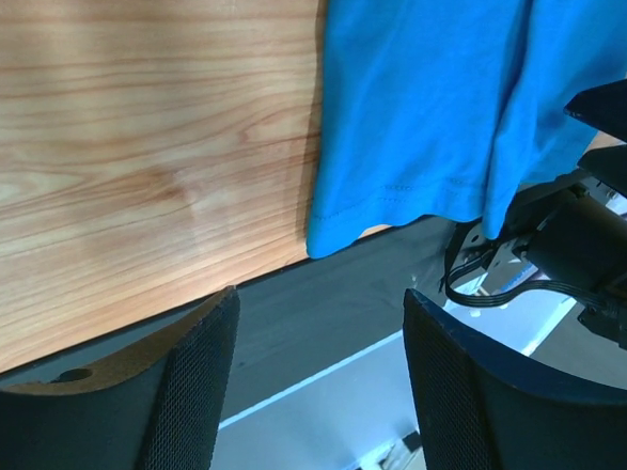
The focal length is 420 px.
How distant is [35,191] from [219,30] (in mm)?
66

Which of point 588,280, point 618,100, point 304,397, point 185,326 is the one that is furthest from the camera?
point 304,397

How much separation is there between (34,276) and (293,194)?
0.092 meters

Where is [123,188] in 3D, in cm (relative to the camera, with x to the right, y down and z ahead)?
(-5.7, -1.4, 12.7)

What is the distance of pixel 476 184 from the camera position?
7.69 inches

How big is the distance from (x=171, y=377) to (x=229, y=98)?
0.082 metres

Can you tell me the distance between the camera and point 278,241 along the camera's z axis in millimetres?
182

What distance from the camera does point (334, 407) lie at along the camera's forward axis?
0.360 meters

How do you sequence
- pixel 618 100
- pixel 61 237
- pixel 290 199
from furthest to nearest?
pixel 618 100
pixel 290 199
pixel 61 237

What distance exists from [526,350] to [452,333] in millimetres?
756

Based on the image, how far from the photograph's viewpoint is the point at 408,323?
0.132m

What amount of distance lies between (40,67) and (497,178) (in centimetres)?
17.5

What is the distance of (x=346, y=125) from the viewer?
14.5 cm

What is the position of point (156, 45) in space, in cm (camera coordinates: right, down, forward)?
(-4.0, -4.8, 10.6)

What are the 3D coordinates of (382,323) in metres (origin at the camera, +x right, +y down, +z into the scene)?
(0.049, 0.062, 0.291)

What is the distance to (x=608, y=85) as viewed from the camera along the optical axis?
0.195 m

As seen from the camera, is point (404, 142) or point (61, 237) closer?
point (61, 237)

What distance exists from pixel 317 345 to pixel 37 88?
0.204m

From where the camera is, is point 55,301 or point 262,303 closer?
point 55,301

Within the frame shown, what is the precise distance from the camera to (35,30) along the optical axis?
91 mm

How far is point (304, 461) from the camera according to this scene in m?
0.428

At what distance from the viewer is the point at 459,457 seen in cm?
8.3

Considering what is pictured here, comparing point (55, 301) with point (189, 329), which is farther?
point (55, 301)
